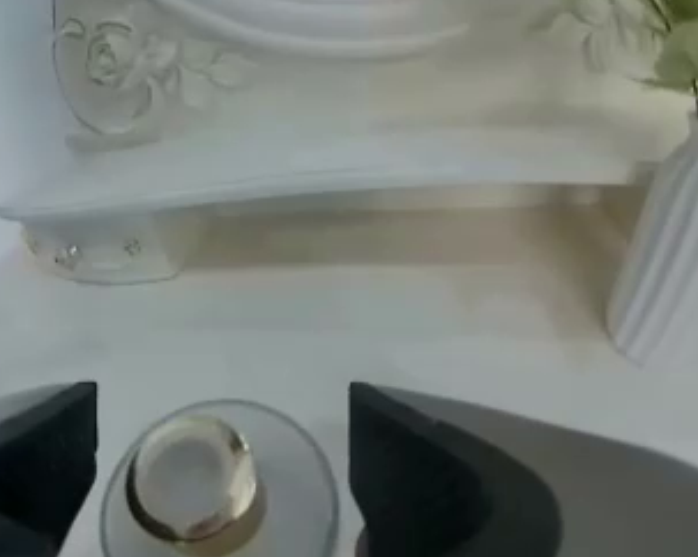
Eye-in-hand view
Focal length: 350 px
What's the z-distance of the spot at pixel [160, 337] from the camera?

Approx. 21.1 cm

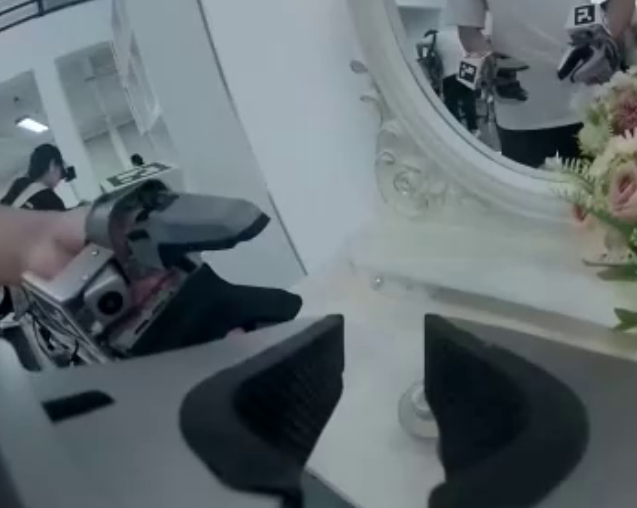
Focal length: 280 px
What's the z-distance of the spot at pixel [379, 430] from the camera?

Approx. 32.6 cm

